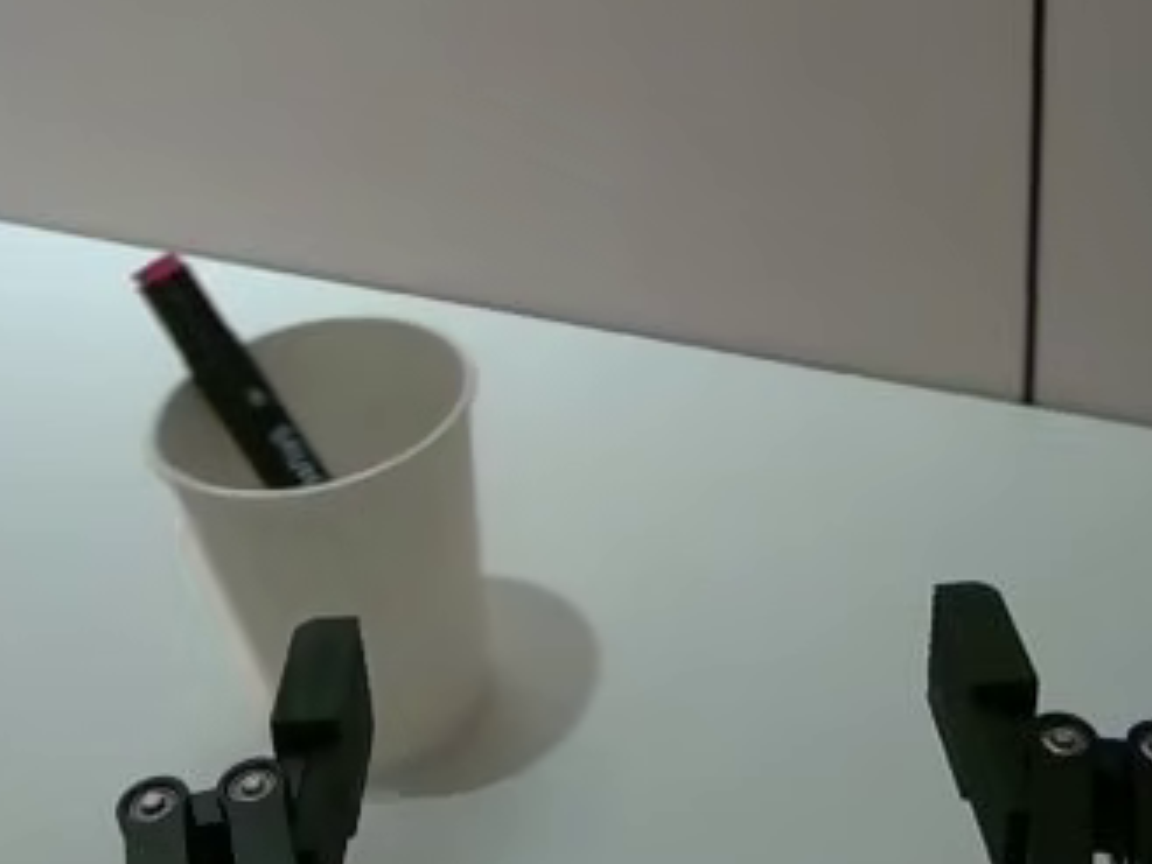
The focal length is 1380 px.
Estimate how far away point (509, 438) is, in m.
0.554
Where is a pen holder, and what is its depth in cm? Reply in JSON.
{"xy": [369, 543], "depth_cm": 34.9}
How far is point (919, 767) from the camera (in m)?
0.397
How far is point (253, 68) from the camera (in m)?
0.645
